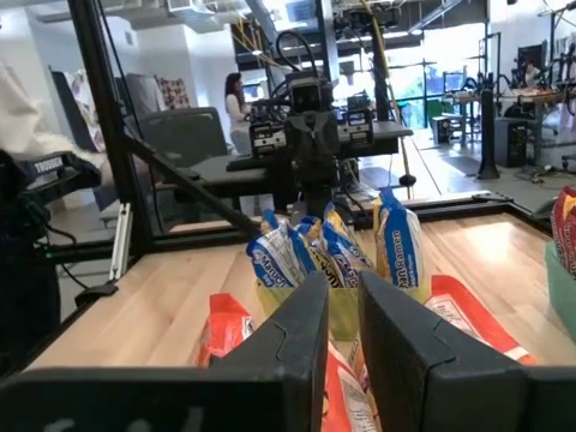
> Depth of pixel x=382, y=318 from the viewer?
Maybe 8.1 cm.
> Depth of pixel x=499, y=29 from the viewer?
Maybe 460.7 cm.
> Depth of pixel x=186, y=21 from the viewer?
Maybe 460.8 cm.
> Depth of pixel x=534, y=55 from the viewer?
Maybe 436.0 cm.
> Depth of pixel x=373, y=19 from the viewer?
Maybe 122.8 cm.
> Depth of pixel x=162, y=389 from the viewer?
Maybe 3.5 cm.
